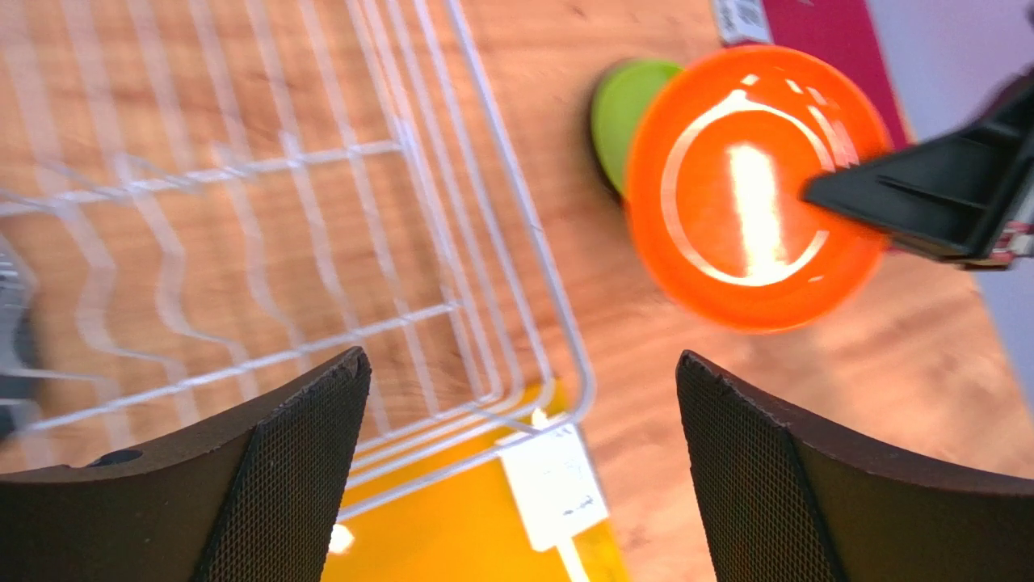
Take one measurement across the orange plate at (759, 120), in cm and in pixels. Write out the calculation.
Physical size ≈ 14.9 cm
Opposite edges: (753, 331), (762, 46)
Size in pixels = sqrt((762 - 753)^2 + (331 - 46)^2) = 285 px
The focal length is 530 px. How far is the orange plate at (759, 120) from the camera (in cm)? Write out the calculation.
Distance from the camera = focal length * physical size / size in pixels = 530 * 14.9 / 285 = 27.7 cm
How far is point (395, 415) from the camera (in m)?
0.324
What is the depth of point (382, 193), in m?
0.352
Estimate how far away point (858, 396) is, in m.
0.474
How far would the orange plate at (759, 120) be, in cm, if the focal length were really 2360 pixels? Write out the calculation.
Distance from the camera = focal length * physical size / size in pixels = 2360 * 14.9 / 285 = 123.4 cm
